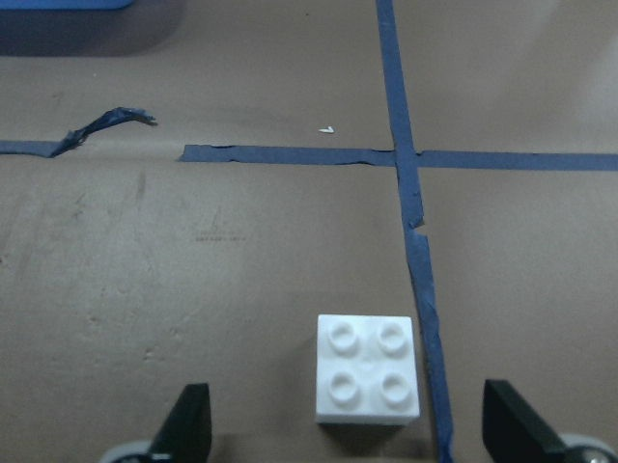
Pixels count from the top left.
Which is farther away in this picture, the spot at (441, 406) or the spot at (274, 22)? Answer in a sentence. -> It's the spot at (274, 22).
Which is farther away in this picture, the spot at (540, 302) or the spot at (153, 123)? Answer in a sentence. -> It's the spot at (153, 123).
At what distance from the camera does the spot at (325, 137) appear? Answer in a sentence. -> The spot at (325, 137) sits about 217 mm away.
Could you tell me how far apart the spot at (274, 22) and the spot at (153, 123) really are? Tell me briefly. -> Looks like 97 mm.
Let me know the depth of the spot at (119, 192). Tell me briefly. -> Depth: 198 mm.
If I'm looking through this camera, how far away is the spot at (224, 228)? Tell me briefly. -> Approximately 190 mm.
